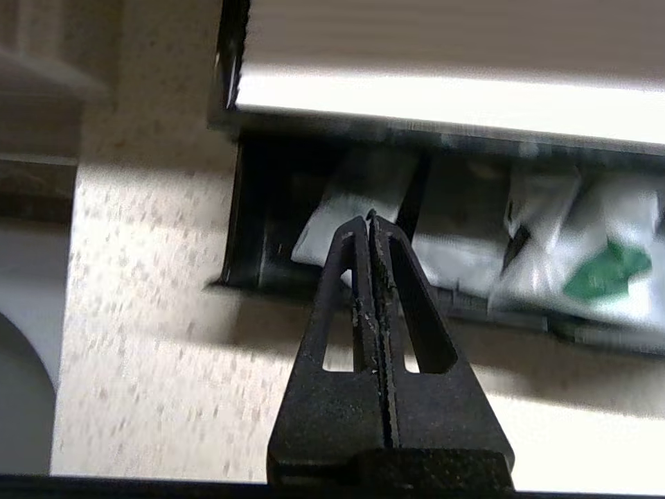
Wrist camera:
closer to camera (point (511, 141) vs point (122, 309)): Point (511, 141)
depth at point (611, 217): 157 mm
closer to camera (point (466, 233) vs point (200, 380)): Point (466, 233)
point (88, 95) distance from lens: 228 mm
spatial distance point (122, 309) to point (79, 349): 33 mm
